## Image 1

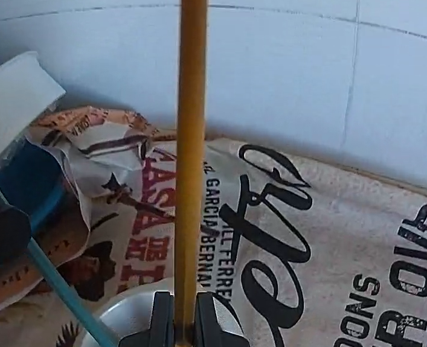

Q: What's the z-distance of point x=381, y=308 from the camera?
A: 25.5 centimeters.
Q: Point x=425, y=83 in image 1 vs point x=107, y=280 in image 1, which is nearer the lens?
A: Point x=425, y=83 in image 1.
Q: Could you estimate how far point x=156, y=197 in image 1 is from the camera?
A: 35.2 centimeters.
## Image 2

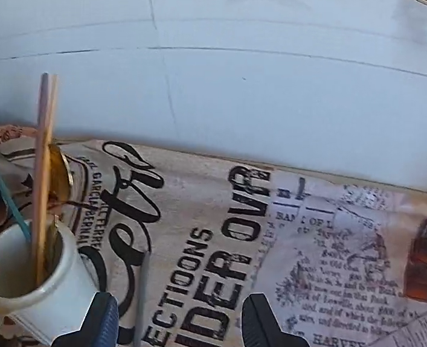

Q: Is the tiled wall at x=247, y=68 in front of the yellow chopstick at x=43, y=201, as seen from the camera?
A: No.
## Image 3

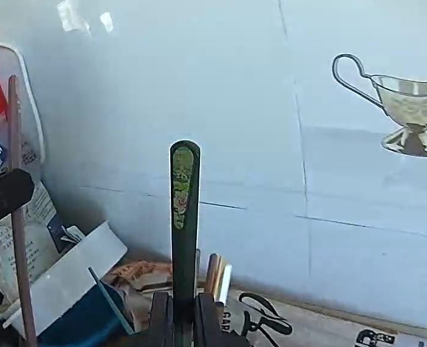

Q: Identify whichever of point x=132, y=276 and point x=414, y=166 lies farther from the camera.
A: Point x=132, y=276.
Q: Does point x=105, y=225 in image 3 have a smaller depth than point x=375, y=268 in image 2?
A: No.
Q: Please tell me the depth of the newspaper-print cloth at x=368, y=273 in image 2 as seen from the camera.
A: 33.6 centimeters.
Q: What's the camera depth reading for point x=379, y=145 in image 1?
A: 26.7 centimeters.
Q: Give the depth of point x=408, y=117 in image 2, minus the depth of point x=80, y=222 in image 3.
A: -26.7 centimeters.
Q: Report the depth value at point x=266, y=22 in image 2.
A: 29.5 centimeters.
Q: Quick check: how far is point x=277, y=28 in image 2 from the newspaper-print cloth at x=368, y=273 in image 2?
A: 24.3 centimeters.
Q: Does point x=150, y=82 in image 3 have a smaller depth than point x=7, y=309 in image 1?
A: No.
